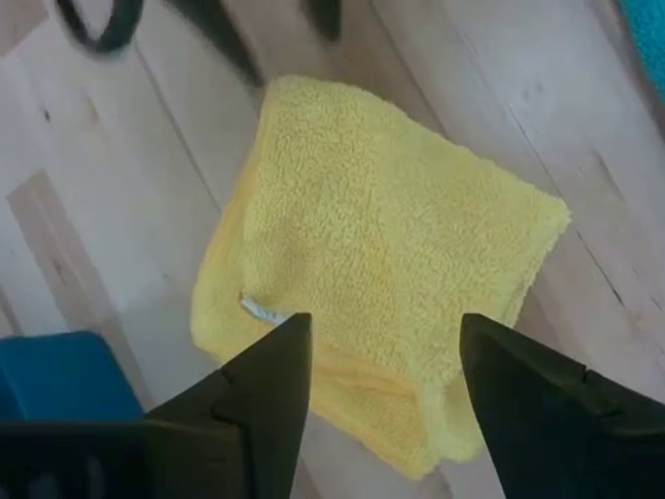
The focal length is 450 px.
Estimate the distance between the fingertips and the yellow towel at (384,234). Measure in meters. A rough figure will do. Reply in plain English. About 0.11 m.
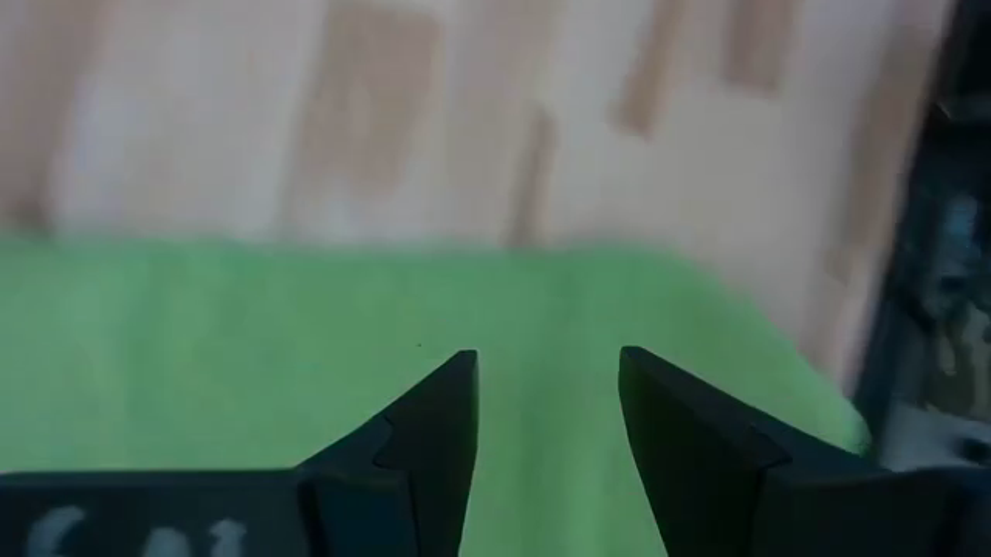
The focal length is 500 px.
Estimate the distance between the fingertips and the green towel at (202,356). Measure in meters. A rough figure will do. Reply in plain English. About 0.16 m.
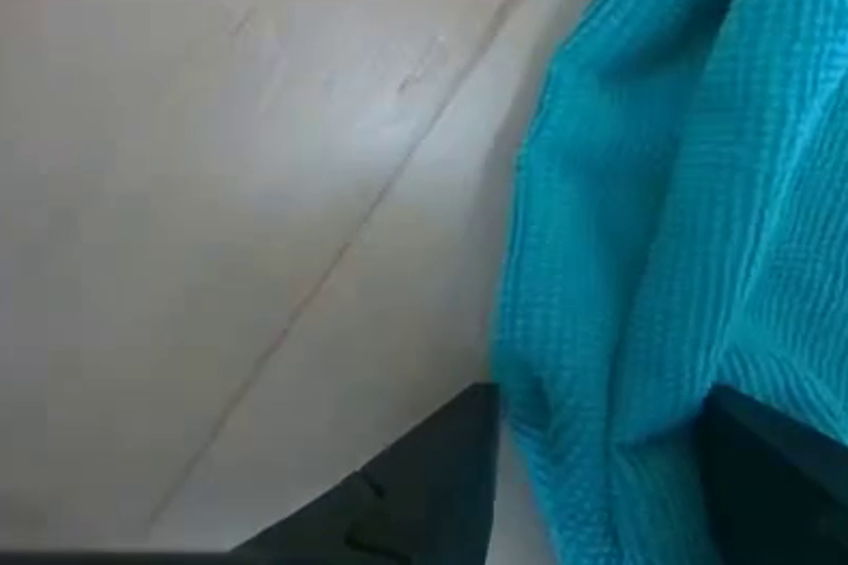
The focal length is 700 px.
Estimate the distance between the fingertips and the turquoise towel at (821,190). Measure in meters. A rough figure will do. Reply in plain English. About 0.05 m.
